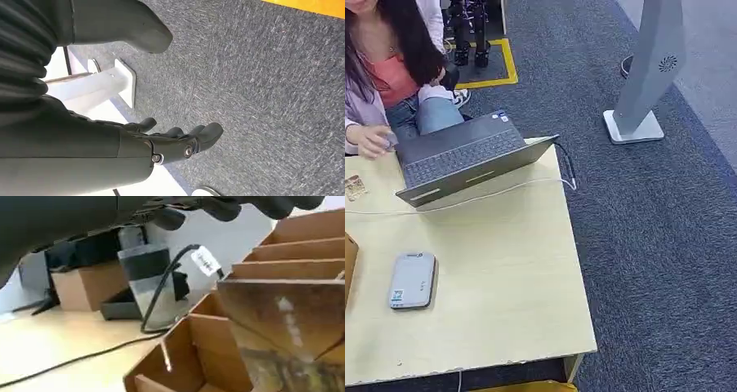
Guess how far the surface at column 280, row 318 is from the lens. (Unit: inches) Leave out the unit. 3.6
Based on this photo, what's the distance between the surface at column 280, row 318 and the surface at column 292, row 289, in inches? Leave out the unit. 0.4
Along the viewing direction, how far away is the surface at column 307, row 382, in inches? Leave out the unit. 3.7
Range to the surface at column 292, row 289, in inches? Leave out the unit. 3.3
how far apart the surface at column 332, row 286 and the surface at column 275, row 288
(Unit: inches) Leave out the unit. 0.6
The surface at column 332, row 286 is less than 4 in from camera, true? Yes.
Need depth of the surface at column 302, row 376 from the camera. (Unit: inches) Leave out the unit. 3.7
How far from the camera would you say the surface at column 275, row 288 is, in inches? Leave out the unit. 3.5
